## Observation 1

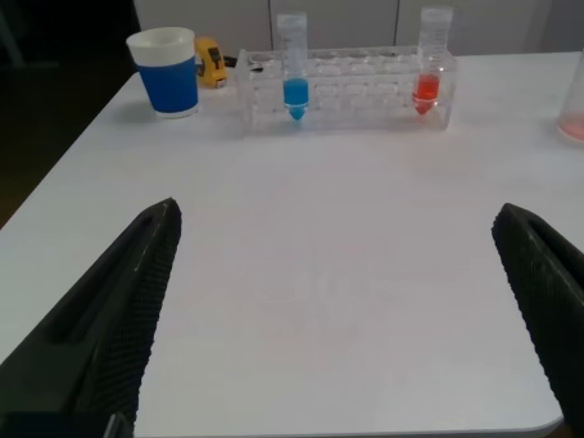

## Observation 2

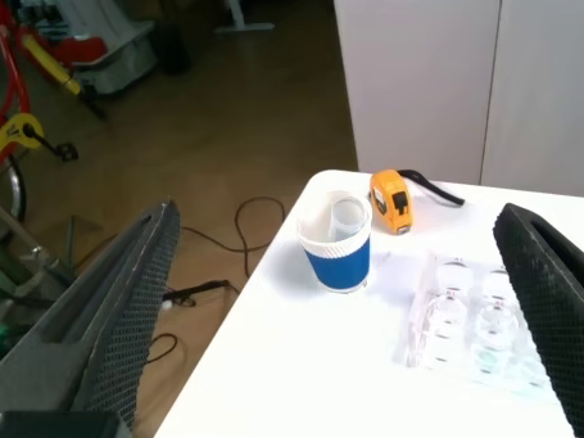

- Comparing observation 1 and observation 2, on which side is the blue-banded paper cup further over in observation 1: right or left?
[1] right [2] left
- 2
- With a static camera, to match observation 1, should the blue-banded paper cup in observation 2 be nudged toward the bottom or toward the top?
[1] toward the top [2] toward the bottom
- 1
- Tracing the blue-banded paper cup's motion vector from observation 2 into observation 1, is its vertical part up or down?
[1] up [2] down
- 1
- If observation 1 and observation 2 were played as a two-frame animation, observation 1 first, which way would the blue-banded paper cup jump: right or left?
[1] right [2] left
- 1
